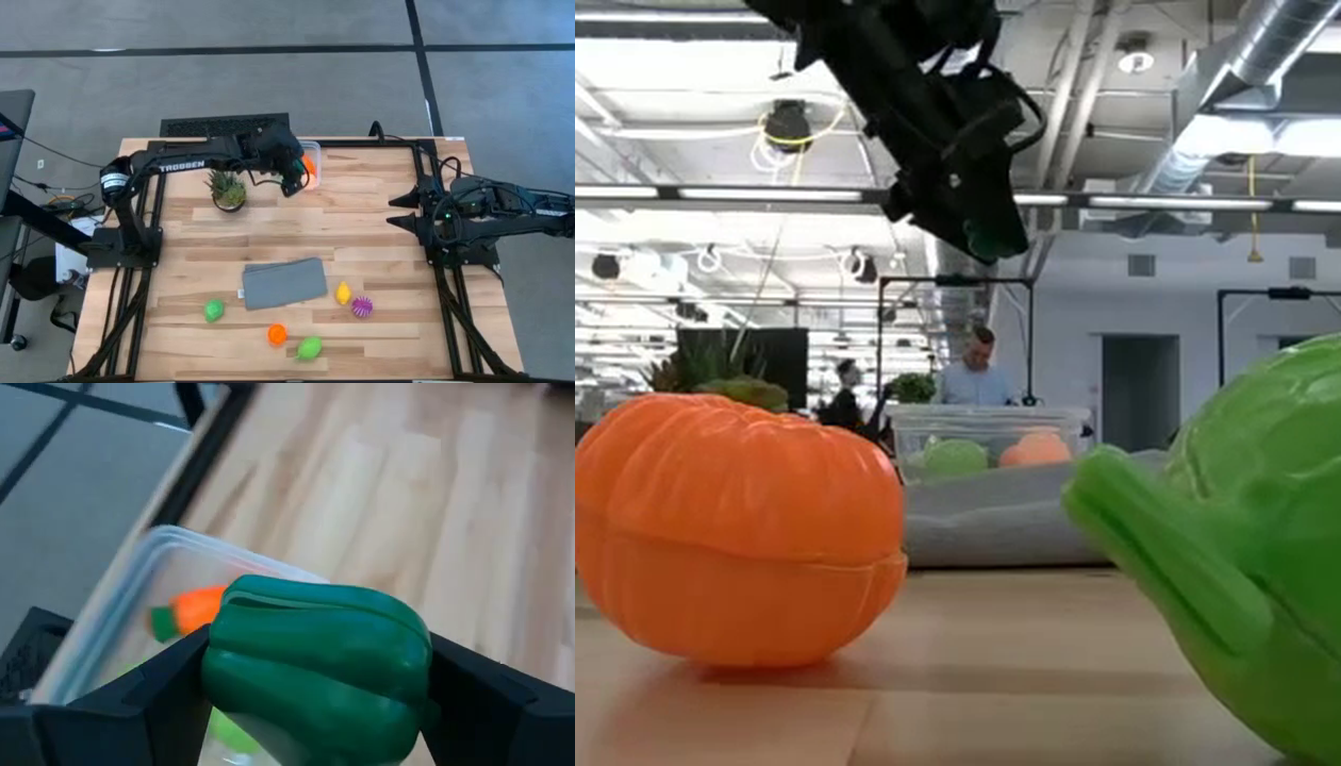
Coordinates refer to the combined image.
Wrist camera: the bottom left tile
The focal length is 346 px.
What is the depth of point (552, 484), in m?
0.33
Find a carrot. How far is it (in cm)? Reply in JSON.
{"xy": [196, 607], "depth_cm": 27.7}
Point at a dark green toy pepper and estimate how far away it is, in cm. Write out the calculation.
Position in the image: (313, 665)
Edge pixels: (203, 662), (427, 688)
Size in pixels = √((427 − 203)² + (688 − 662)²) = 226 px
True size ≈ 5.2 cm
Distance from the camera = focal length × true size / size in pixels = 346 × 5.2 / 226 = 8.0 cm
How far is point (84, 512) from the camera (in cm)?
144.3
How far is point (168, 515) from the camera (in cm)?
34.7
